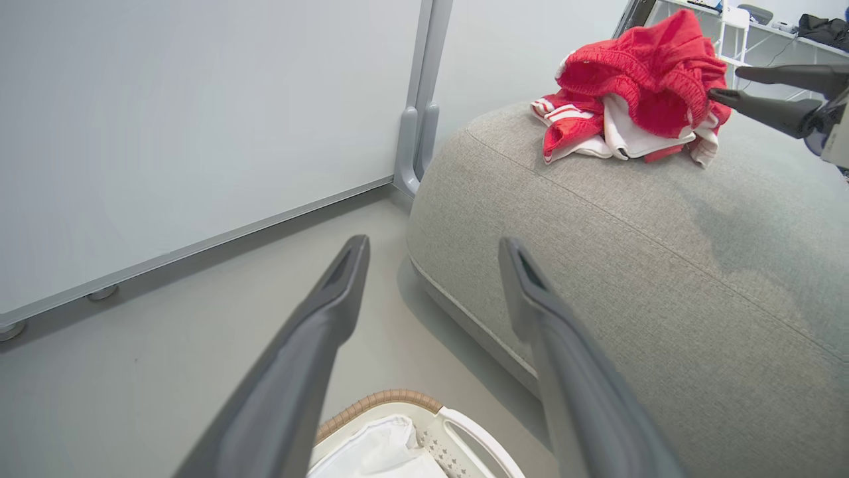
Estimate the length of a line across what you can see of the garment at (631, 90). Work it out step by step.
Real span ≈ 12.9 cm
Opposite edges: (630, 156), (633, 28)
Apparent span = sqrt((633 - 630)^2 + (156 - 28)^2) = 128 px
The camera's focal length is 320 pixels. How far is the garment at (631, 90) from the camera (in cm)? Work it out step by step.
Distance = focal length * real span / apparent span = 320 * 12.9 / 128 = 32.2 cm
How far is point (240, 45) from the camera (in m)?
0.391
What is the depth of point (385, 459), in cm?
33.2
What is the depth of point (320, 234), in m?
0.665
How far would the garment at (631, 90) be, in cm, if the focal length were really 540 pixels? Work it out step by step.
Distance = focal length * real span / apparent span = 540 * 12.9 / 128 = 54.4 cm
